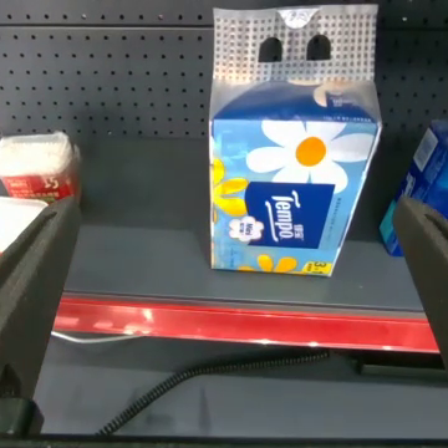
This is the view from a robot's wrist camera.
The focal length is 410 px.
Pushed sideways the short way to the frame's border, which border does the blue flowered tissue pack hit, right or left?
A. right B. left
A.
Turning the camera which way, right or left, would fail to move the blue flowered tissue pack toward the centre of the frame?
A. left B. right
A.
